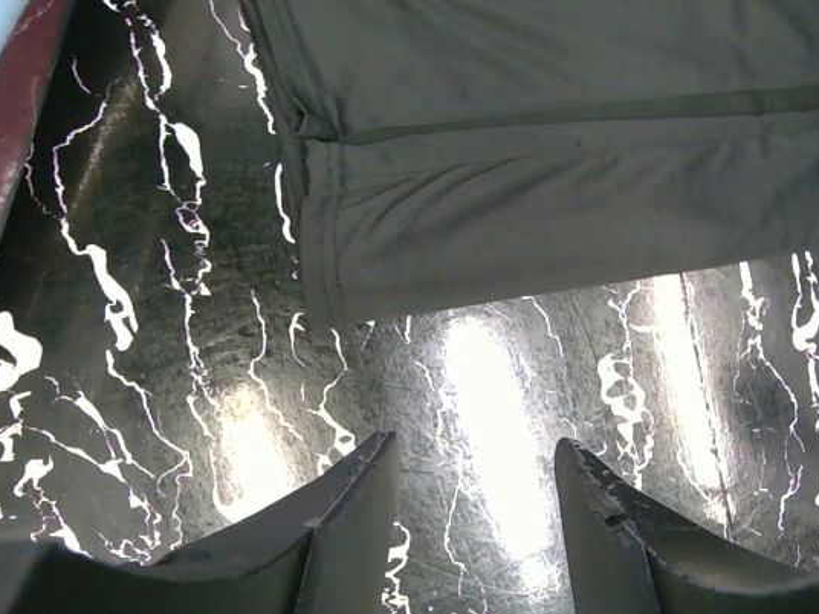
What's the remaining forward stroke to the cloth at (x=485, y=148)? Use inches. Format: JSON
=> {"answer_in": 8.6}
